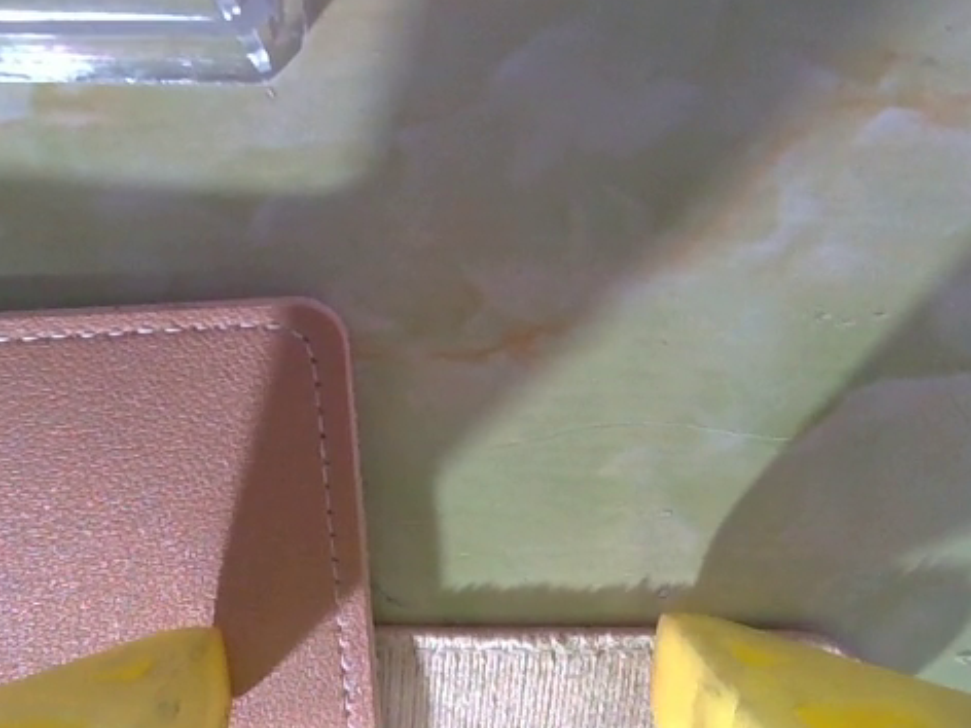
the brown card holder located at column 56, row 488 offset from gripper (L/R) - 4 centimetres left
